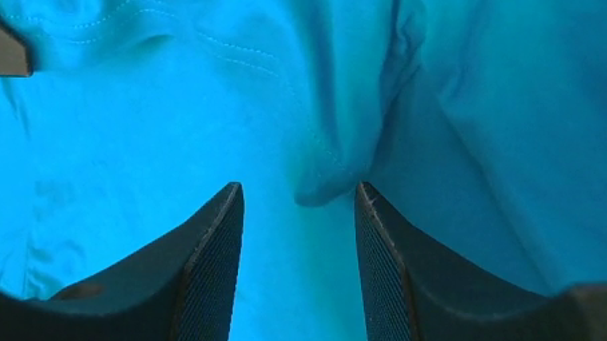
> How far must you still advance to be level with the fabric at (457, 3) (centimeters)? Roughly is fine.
Still 2 centimeters.
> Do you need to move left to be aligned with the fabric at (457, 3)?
No
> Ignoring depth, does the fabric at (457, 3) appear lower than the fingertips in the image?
No.
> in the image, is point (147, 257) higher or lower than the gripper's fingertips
Point (147, 257) is lower in the image.
